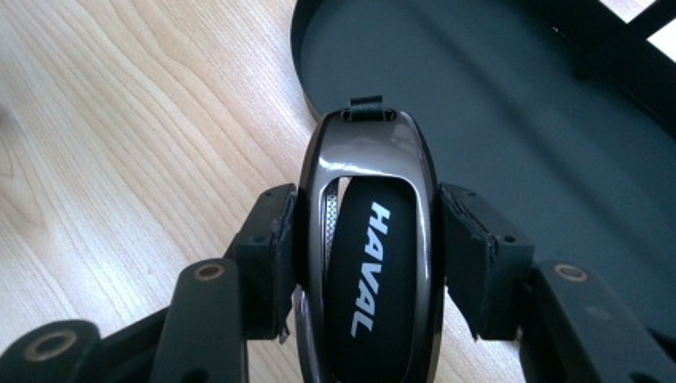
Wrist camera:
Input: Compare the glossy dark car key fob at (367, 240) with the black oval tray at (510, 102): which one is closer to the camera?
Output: The glossy dark car key fob
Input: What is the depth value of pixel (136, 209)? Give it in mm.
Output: 206 millimeters
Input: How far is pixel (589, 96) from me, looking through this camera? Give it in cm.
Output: 20.6 centimeters
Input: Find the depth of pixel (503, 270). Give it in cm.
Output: 6.9 centimeters
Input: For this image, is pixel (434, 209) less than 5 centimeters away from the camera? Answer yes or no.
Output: No
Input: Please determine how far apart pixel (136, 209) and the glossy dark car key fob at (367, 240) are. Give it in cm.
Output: 17.5 centimeters
